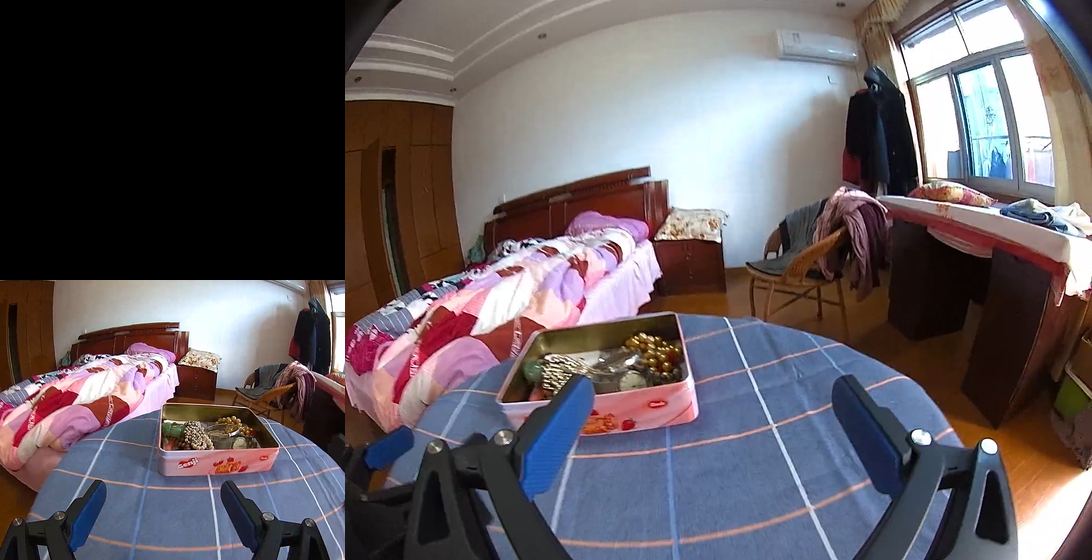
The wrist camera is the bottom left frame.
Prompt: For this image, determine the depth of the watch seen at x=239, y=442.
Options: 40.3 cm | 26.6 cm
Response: 26.6 cm

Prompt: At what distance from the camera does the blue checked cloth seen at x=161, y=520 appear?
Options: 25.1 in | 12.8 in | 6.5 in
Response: 6.5 in

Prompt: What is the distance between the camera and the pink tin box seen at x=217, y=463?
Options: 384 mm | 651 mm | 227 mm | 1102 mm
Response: 227 mm

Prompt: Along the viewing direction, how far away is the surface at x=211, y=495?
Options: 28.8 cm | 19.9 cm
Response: 19.9 cm

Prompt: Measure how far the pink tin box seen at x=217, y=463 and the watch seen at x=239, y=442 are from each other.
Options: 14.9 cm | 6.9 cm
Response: 6.9 cm

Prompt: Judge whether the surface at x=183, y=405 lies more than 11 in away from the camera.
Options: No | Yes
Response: Yes

